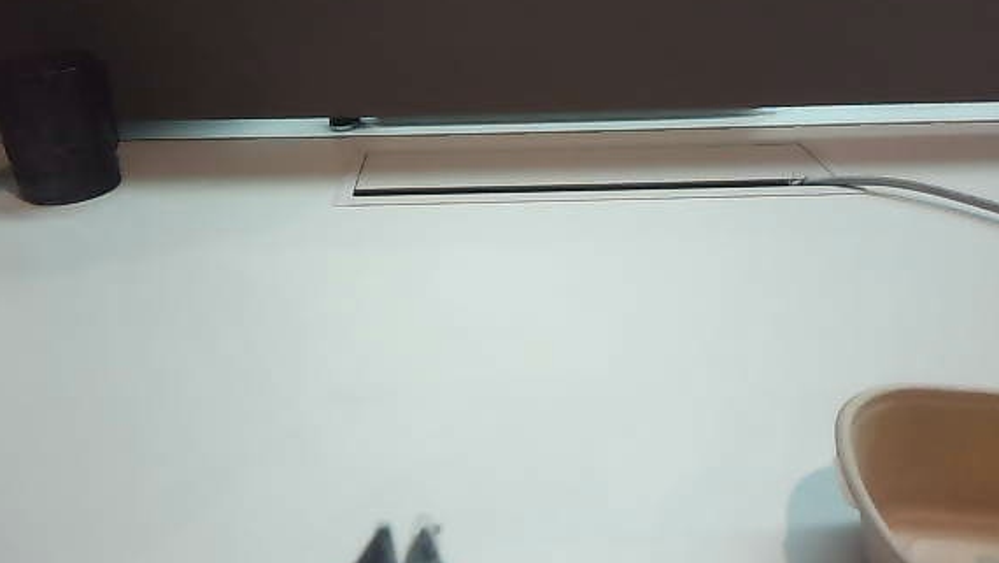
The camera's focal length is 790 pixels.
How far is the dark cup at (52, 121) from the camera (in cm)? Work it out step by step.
True size ≈ 11.0 cm
Edges: (42, 54), (66, 203)
Apparent size = √((66 - 42)² + (203 - 54)²) = 151 px
Depth = focal length × true size / apparent size = 790 × 11.0 / 151 = 57.5 cm
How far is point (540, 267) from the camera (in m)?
0.501
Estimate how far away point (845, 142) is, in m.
0.689
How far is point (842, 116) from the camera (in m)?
0.741
